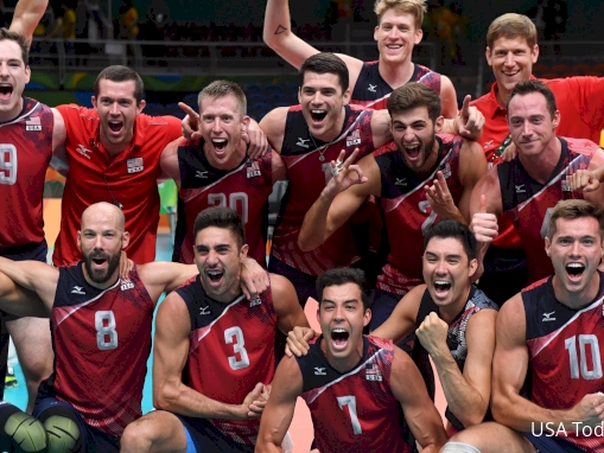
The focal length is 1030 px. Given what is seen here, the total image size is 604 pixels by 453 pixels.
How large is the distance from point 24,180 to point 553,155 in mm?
3133

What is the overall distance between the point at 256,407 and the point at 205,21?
1542 centimetres

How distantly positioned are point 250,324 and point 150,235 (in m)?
1.14

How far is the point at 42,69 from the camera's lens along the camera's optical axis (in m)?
16.3

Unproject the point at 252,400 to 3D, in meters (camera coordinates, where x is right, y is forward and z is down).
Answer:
(-0.28, 5.73, 0.97)

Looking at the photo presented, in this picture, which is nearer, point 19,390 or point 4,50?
point 4,50

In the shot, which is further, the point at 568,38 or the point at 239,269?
the point at 568,38

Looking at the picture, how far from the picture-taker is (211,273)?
5721 millimetres

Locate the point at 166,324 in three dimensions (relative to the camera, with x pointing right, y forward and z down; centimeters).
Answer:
(-76, 582, 55)

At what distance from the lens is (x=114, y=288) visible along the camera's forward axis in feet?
19.3

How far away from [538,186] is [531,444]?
1.48 meters

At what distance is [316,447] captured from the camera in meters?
5.72

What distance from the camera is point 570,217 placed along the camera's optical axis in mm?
5355

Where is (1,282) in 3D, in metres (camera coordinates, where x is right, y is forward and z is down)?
(-1.70, 5.81, 0.32)

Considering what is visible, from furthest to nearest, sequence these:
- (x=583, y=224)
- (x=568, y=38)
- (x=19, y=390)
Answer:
(x=568, y=38)
(x=19, y=390)
(x=583, y=224)

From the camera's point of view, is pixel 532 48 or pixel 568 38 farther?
pixel 568 38

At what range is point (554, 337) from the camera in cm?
543

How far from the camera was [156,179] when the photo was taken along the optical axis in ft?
21.4

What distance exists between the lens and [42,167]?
6.28 metres

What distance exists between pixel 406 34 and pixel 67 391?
3.13 metres

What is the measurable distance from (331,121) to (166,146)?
1.06 m

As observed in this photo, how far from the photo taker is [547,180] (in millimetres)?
5942

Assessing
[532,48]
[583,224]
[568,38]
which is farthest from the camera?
[568,38]
